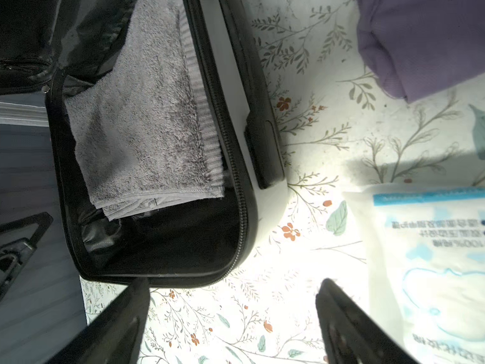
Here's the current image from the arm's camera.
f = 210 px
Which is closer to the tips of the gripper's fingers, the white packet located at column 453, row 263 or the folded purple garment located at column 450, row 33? the white packet
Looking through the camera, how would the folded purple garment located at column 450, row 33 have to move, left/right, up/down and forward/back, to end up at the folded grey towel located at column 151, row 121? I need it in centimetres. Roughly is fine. 23 cm left, 2 cm down, 13 cm forward
